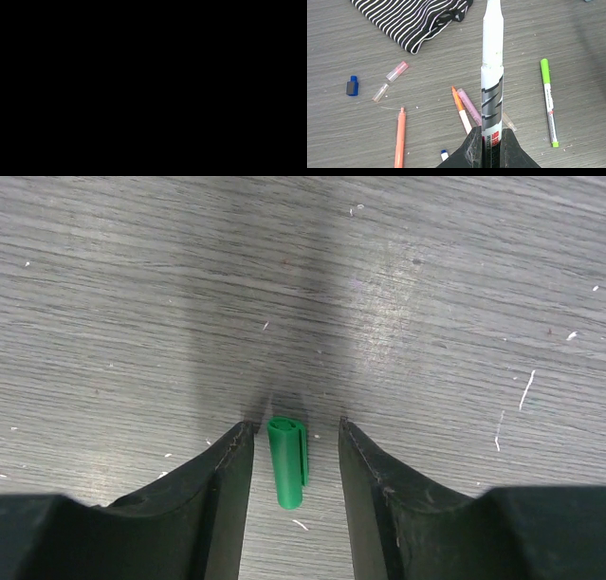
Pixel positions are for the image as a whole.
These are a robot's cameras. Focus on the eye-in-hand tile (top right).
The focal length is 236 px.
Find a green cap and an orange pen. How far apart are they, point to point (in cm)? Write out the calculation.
Green cap: at (545, 71), depth ≈ 37.5 cm
Orange pen: at (399, 139), depth ≈ 35.4 cm
Offset in the image plane ≈ 24.8 cm
Depth offset = 37.5 - 35.4 = 2.1 cm
Total distance = √(offset in the image plane² + depth offset²) = √(24.8² + 2.1²) = 24.9 cm
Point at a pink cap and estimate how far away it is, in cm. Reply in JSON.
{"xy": [397, 71], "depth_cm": 38.3}
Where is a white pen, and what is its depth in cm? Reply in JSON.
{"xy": [491, 80], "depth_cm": 9.9}
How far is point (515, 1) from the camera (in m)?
0.42
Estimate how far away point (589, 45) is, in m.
0.40
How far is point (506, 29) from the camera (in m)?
0.41
